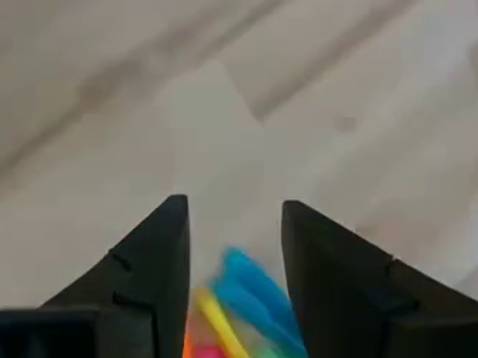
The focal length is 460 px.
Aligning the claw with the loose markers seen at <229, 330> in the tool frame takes 1 centimetre right and 12 centimetres down.
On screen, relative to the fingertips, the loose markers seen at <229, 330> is lower.
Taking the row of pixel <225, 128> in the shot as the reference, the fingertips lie below it.
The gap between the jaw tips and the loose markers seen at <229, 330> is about 16 centimetres.
